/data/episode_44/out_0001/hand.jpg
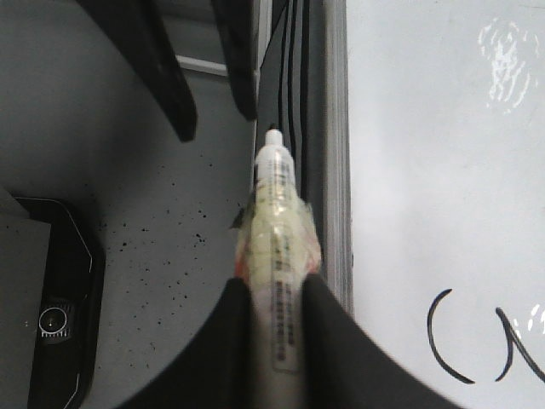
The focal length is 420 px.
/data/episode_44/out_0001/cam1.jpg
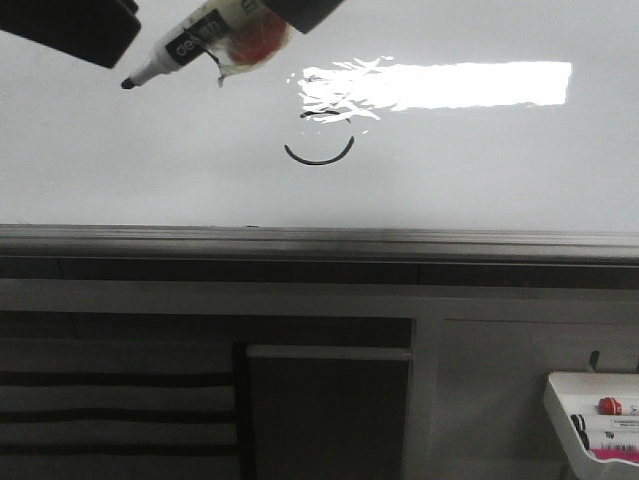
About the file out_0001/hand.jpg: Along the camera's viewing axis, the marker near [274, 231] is 0.12 m out.
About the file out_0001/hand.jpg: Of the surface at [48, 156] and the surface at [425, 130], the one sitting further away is the surface at [48, 156].
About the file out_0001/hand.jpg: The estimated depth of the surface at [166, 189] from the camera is 1.14 m.
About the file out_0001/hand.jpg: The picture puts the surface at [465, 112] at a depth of 0.27 m.
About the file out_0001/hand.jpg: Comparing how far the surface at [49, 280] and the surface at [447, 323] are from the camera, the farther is the surface at [49, 280].
